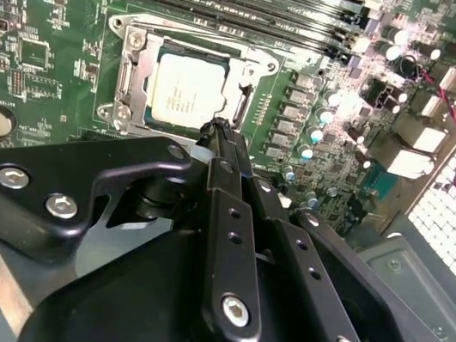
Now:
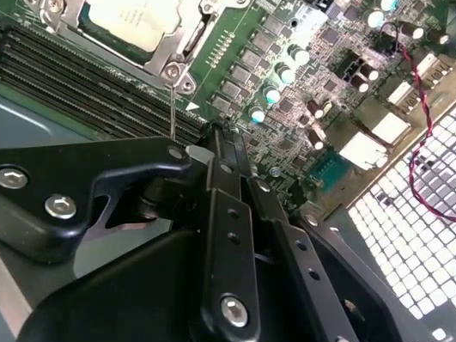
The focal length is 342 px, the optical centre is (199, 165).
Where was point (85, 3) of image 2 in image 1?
[147, 106]
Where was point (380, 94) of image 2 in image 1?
[413, 108]
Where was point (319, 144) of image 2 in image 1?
[367, 163]
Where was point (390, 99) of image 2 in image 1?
[423, 113]
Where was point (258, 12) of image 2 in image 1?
[287, 73]
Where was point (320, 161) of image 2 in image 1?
[371, 174]
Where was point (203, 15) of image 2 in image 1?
[243, 89]
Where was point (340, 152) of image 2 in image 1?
[388, 170]
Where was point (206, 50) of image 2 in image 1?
[250, 113]
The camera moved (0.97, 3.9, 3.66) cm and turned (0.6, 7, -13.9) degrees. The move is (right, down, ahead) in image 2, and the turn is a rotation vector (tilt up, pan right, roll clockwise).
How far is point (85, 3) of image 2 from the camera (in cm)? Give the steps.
In image 1: (147, 106)
Lens distortion: small
Without the rotation = (147, 106) rotated by (-0.6, -7, 13.9) degrees = (120, 92)
Shift in y = 92 − 3 = 89 px
Pixels from centre = 92 − 165 = -73 px
Depth = (focal length × move down − pixels from centre × move ahead) / shift = (342 × 3.9 − (-73) × 3.66) / 89 = (1333.8 − (-267.18)) / 89 = 1600.98 / 89 = 18.0 cm
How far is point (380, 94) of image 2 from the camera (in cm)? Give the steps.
In image 1: (413, 108)
Lens distortion: small
Without the rotation = (413, 108) rotated by (-0.6, -7, 13.9) degrees = (365, 160)
Shift in y = 160 − 94 = 66 px
Pixels from centre = 160 − 165 = -5 px
Depth = (focal length × move down − pixels from centre × move ahead) / shift = (342 × 3.9 − (-5) × 3.66) / 66 = (1333.8 − (-18.3)) / 66 = 1352.1 / 66 = 20.5 cm
